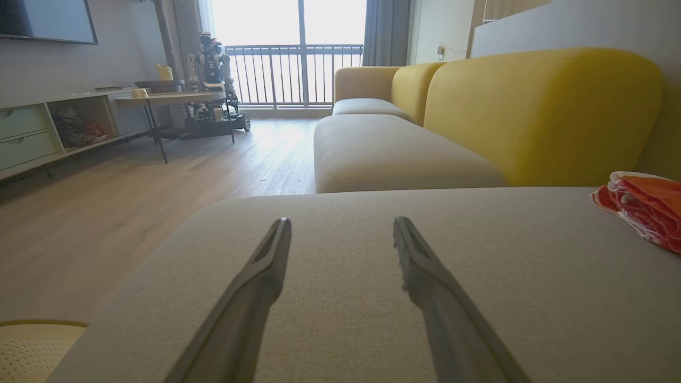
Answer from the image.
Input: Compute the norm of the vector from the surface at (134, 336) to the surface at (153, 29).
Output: Around 394.1cm
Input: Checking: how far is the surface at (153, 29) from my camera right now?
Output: Around 290.1cm
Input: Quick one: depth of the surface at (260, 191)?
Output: Around 152.1cm
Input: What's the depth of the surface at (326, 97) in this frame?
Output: Around 404.5cm
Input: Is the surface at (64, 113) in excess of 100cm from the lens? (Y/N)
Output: Y
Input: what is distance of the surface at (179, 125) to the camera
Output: Around 299.8cm
